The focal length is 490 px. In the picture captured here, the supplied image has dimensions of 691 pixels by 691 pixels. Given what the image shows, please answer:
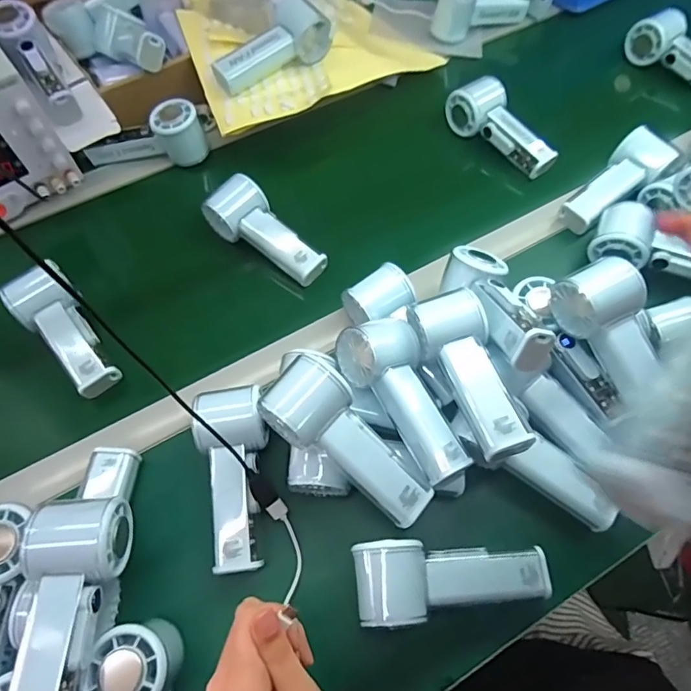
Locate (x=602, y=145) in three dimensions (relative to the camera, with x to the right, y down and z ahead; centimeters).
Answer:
(46.7, -36.4, 88.9)

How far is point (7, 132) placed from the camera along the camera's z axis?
1.718 ft

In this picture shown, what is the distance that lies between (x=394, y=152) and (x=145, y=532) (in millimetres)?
639

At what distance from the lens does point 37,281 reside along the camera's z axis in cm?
50.8

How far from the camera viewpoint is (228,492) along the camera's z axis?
0.413 m

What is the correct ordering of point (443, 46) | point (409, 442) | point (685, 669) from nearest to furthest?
point (409, 442)
point (685, 669)
point (443, 46)

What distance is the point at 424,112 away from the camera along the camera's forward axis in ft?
2.385

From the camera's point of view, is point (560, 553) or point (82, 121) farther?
point (82, 121)

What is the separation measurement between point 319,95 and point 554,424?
1.541ft

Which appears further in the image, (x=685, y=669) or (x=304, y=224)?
(x=304, y=224)

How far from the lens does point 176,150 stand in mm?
630

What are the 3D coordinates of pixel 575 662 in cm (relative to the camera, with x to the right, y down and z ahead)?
(23.2, 32.0, 49.3)

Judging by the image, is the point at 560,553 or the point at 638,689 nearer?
the point at 560,553

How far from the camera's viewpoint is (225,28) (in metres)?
0.676

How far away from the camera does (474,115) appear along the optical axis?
633 millimetres

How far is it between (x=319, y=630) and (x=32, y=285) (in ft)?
1.446

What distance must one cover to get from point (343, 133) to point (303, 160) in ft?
0.272

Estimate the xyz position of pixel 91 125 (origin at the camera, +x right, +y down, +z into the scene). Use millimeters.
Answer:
(-311, -270, 600)

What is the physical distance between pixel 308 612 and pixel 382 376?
0.219m

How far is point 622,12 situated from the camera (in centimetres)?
85.4

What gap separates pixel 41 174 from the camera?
1.889 ft

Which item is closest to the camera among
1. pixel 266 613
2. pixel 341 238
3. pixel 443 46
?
pixel 266 613

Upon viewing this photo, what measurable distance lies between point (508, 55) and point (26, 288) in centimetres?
82.8
